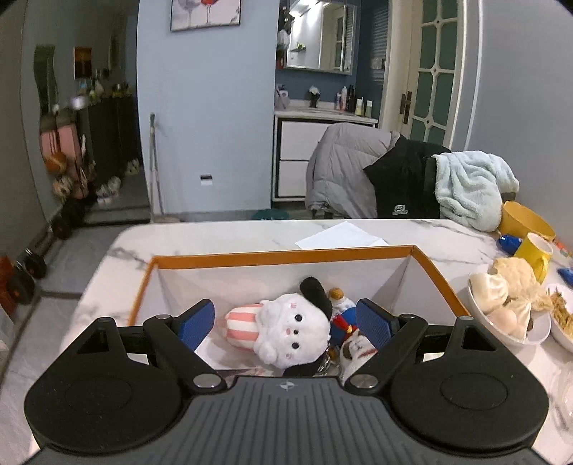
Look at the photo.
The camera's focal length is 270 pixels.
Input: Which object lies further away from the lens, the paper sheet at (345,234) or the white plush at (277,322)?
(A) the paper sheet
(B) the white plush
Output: A
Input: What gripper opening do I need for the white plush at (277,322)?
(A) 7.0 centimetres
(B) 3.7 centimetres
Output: A
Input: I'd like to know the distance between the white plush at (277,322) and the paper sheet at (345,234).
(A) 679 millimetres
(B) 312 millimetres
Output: B
